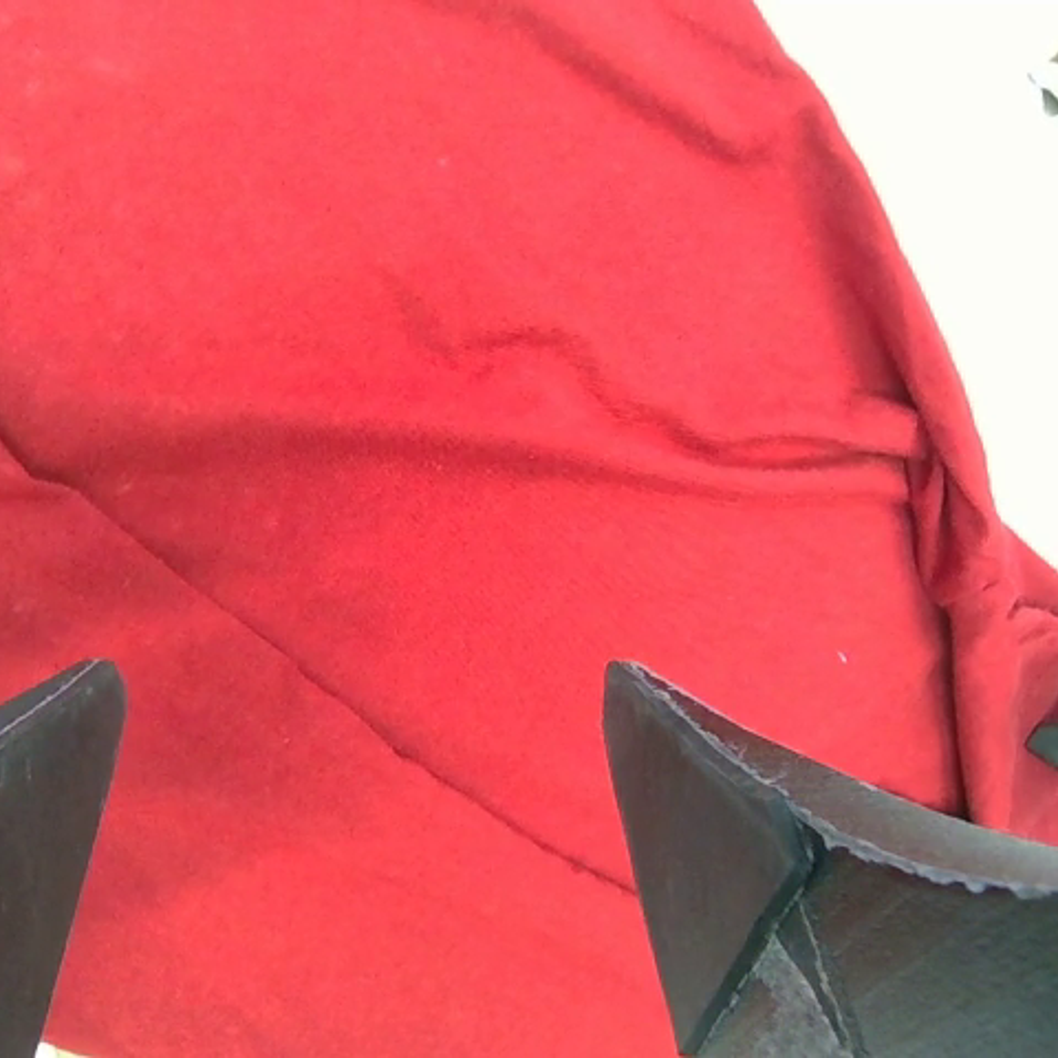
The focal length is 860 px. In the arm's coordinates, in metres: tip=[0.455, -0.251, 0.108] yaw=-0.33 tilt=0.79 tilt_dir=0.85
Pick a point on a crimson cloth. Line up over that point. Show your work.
Crimson cloth: at (371, 369)
Spot straight below the gripper: (252, 587)
Error right in the picture ≈ 0.034 m
Error up in the picture ≈ 0.059 m
Picture right, in the arm's axes = (cos(yaw), sin(yaw)) = (cos(-0.33), sin(-0.33)) = (0.946, -0.324)
Picture up, in the arm's axes = (-sin(yaw), cos(yaw)) = (0.324, 0.946)
Move = error right × picture right + error up × picture up = 0.034 × (0.946, -0.324) + 0.059 × (0.324, 0.946) = (0.051, 0.045) m
Target = tip + move = (0.455, -0.251) + (0.051, 0.045) = (0.506, -0.206) m
Length of the move = √(0.051² + 0.045²) = 0.068 m
Lined up already (within 0.02 m)? 0.068 ≥ 0.02, so no
